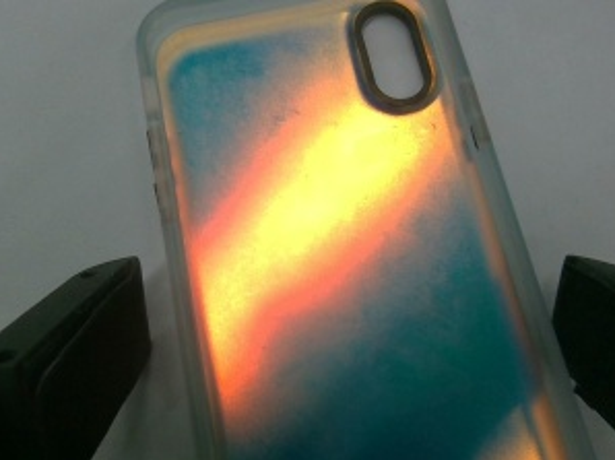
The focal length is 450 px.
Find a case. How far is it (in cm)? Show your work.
Location: (351, 269)
Edge pixels: (172, 276), (518, 229)
Size in the image = sqrt((518 - 172)^2 + (276 - 229)^2) = 349 px
Real size: about 8.1 cm
Depth = focal length * real size / size in the image = 450 * 8.1 / 349 = 10.4 cm
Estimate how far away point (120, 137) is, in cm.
11.0
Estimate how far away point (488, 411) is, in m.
0.096
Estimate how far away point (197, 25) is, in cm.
11.7
